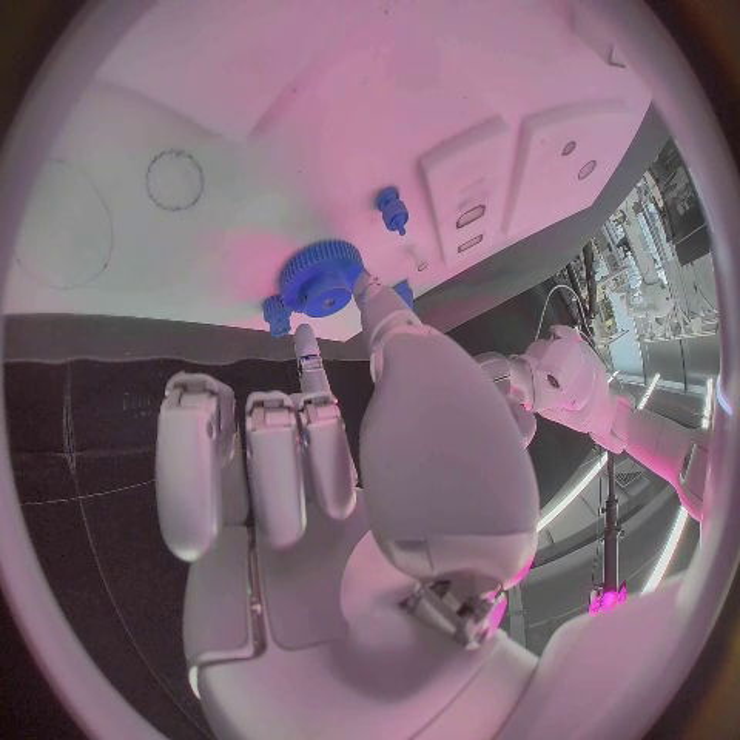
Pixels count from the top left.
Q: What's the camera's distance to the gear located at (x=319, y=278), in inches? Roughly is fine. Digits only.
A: 5
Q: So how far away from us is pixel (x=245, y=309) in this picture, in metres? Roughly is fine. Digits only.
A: 0.14
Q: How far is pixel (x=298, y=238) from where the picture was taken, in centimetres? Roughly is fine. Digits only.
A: 10
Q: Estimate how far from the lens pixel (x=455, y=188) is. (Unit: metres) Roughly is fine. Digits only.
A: 0.10
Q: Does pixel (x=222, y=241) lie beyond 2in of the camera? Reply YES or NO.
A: YES.
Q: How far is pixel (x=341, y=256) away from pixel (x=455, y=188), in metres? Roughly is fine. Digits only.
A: 0.08
